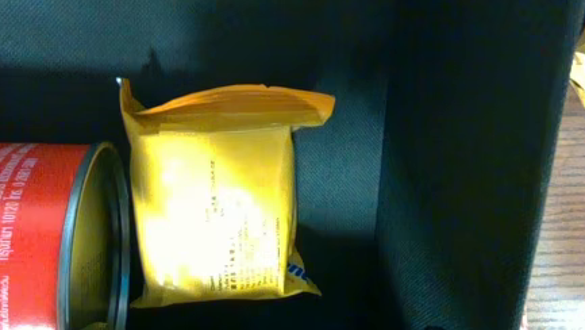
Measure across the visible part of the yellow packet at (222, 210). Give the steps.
Real size ≈ 6.1 cm
Opposite edges: (219, 298), (227, 86)
Size in the image = √((227 − 219)² + (298 − 86)²) = 212 px
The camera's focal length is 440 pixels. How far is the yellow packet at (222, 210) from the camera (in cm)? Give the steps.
Distance from the camera = focal length × real size / size in the image = 440 × 6.1 / 212 = 12.7 cm
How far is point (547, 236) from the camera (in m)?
0.176
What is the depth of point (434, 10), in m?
0.117
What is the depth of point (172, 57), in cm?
13.7
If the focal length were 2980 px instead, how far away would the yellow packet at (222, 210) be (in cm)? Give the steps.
Distance from the camera = focal length × real size / size in the image = 2980 × 6.1 / 212 = 85.7 cm
